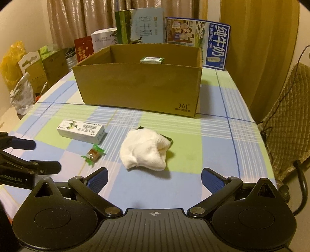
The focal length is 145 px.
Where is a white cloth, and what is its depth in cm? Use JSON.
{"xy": [144, 151], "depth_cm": 21.8}
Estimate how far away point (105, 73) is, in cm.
31.0
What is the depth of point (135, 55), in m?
0.459
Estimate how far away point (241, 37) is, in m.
0.501
